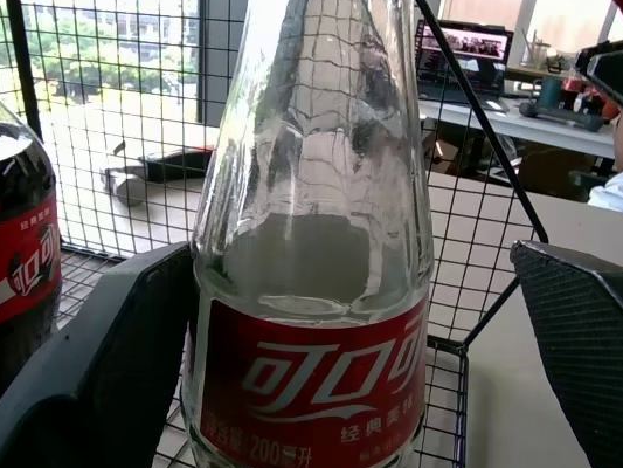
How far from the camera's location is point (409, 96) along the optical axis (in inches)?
3.35

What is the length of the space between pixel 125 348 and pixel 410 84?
0.07 m

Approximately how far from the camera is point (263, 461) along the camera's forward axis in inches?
3.22

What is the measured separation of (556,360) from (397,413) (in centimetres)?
3.0

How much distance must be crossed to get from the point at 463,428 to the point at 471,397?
0.02m

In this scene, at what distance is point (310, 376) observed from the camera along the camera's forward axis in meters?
0.08

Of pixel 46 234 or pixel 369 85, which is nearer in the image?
pixel 369 85

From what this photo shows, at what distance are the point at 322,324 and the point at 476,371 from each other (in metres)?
0.20

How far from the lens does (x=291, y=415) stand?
0.258 ft

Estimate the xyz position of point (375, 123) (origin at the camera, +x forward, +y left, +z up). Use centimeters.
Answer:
(8.1, -1.1, 1.9)

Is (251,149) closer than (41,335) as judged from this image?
Yes

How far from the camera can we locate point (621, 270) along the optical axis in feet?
0.24

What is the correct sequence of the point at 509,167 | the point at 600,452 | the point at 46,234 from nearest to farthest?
the point at 600,452, the point at 46,234, the point at 509,167

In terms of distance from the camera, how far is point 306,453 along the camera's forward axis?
0.08 m

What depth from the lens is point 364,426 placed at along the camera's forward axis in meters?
0.08

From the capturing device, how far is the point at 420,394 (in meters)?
0.10

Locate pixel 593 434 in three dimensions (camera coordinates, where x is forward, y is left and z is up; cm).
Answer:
(7.1, -4.3, -3.1)

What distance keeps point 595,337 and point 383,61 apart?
0.185 feet

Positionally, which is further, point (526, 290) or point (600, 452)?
point (526, 290)

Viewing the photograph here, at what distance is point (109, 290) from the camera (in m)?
0.07

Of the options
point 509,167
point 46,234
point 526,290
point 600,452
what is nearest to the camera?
point 600,452

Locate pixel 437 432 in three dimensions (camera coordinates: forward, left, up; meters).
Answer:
(0.206, -0.056, -0.088)
